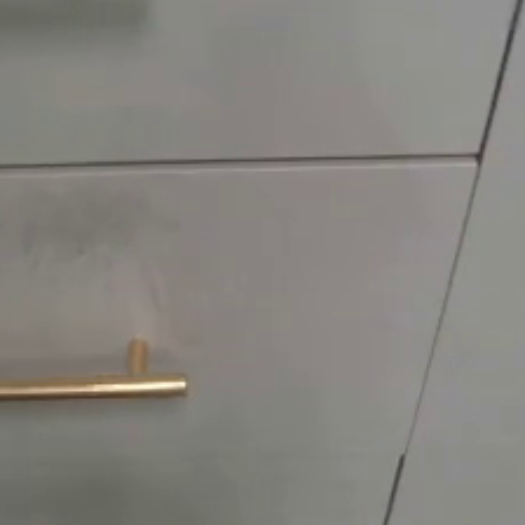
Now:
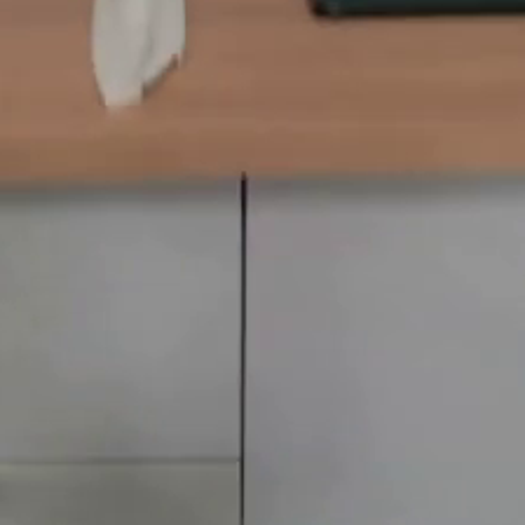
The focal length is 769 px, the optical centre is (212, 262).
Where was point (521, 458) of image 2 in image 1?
out of view
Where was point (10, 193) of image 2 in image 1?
out of view
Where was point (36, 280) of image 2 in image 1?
out of view
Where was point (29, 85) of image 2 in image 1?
out of view
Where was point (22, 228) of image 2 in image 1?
out of view
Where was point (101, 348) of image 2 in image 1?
out of view
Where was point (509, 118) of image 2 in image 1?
out of view
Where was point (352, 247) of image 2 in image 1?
out of view
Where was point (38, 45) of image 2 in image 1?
out of view
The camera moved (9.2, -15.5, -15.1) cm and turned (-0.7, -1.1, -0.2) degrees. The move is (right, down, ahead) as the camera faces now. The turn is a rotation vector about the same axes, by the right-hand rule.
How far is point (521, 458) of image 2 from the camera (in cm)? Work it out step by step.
Same point in image 1: out of view, so can't triangulate
Estimated depth ≈ 49.4 cm
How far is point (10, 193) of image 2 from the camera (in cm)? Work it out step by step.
Same point in image 1: out of view, so can't triangulate
Estimated depth ≈ 31.5 cm
